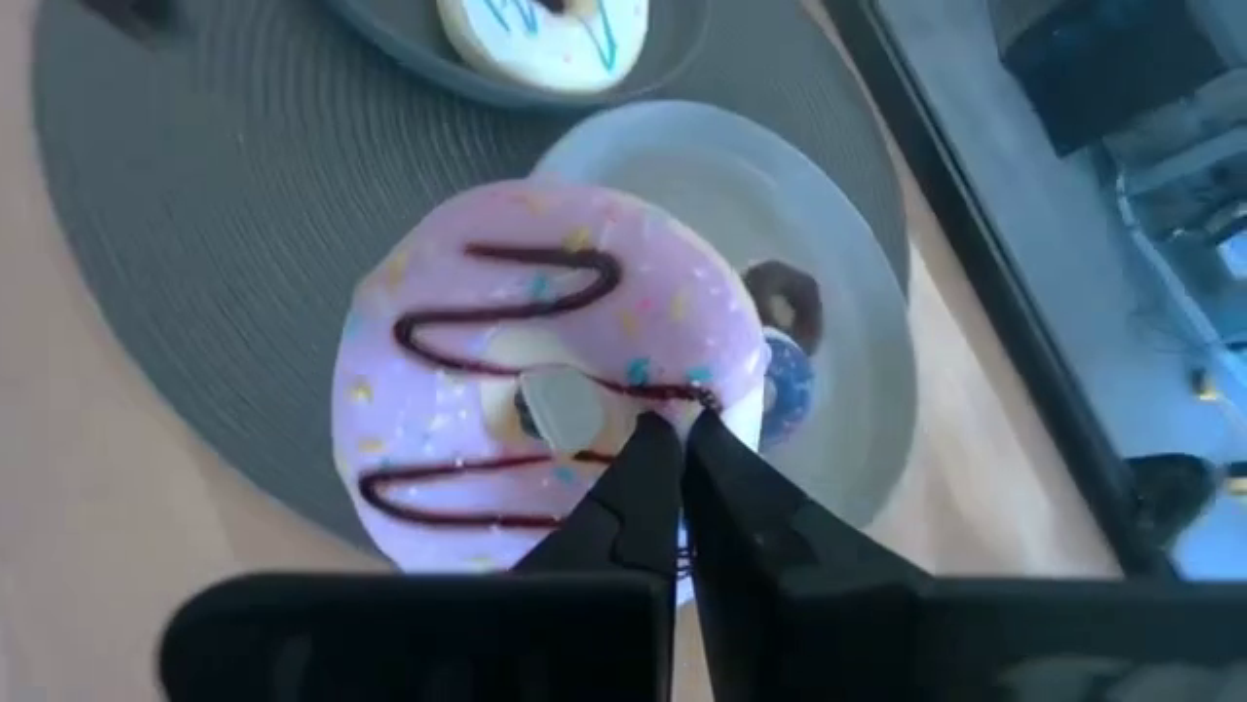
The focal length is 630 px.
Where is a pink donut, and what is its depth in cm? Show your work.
Position in the image: (548, 273)
Edge pixels: (335, 453), (725, 261)
Size in pixels = sqrt((725 - 335)**2 + (453 - 261)**2) = 435 px
Real size ~ 8.0 cm
Depth = focal length * real size / size in pixels = 630 * 8.0 / 435 = 11.6 cm
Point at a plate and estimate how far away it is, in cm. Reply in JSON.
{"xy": [677, 153], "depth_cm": 28.7}
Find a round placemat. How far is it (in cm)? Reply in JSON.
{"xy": [254, 153], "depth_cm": 20.7}
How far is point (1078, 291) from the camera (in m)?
2.278
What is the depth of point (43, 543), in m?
0.158
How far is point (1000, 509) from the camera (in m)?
0.327
